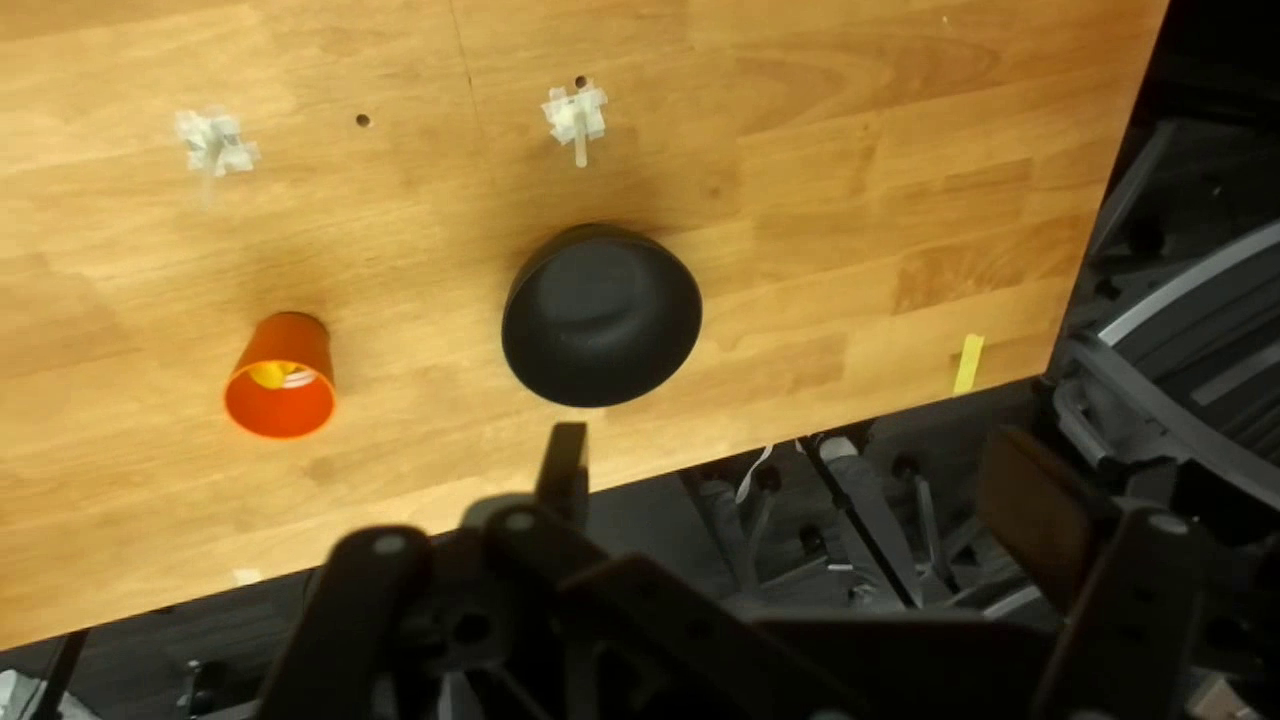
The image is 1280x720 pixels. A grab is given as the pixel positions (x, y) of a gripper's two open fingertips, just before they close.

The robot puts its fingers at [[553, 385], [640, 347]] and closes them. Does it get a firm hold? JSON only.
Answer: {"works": false, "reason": "slips"}

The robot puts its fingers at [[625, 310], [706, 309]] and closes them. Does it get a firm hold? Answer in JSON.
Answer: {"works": true}

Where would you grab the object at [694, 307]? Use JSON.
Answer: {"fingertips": [[595, 256], [600, 194]]}

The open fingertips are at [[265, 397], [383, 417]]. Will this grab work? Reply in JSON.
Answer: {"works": false, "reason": "slips"}

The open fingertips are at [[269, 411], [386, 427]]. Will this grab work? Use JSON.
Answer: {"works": false, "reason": "finger_hits_object"}

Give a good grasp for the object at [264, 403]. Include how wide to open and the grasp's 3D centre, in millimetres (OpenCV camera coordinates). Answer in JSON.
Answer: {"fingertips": [[226, 348], [348, 368]], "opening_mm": 90, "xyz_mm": [-284, -4, 591]}

